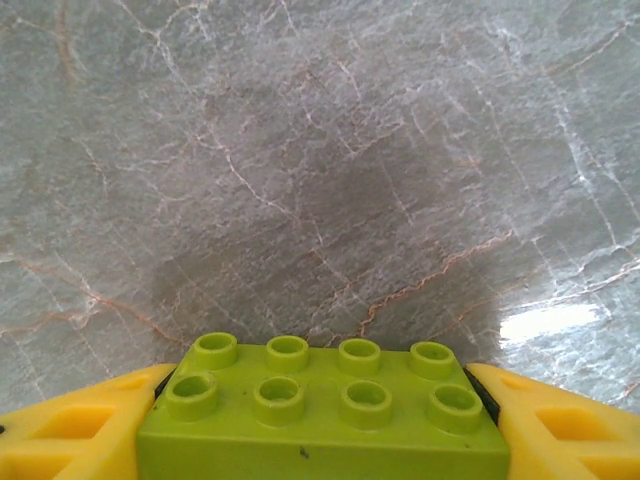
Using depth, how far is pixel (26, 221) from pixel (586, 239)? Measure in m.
0.127 meters
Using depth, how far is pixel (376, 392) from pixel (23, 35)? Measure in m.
0.100 meters
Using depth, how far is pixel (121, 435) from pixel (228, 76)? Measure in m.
0.069 meters
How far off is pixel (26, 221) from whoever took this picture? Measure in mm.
90 millimeters
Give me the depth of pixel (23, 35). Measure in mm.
80 millimeters
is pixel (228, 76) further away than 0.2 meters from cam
no
